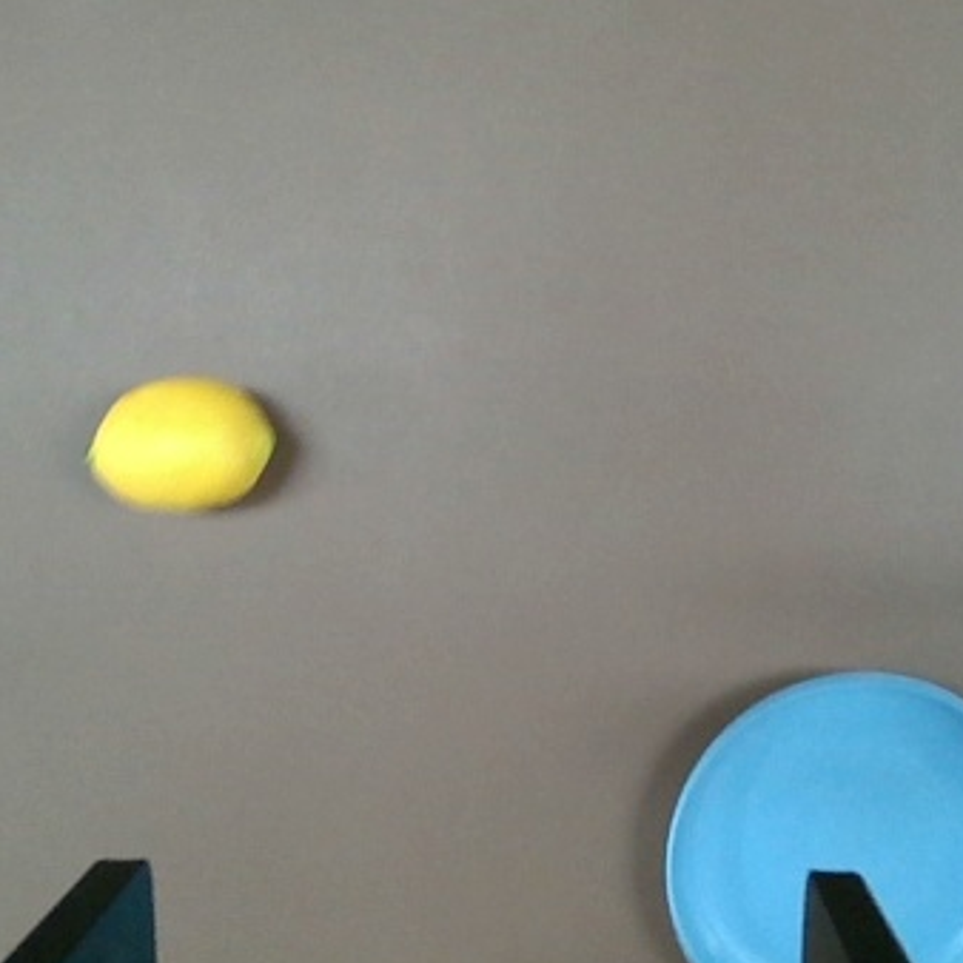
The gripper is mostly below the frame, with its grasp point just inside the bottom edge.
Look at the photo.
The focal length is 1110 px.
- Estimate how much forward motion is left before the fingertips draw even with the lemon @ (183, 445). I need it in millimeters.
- I'd say 369 mm.
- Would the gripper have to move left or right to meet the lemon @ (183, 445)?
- I'd say left.
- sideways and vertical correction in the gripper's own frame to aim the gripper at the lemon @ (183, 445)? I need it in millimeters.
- Shift 165 mm left and 60 mm up.
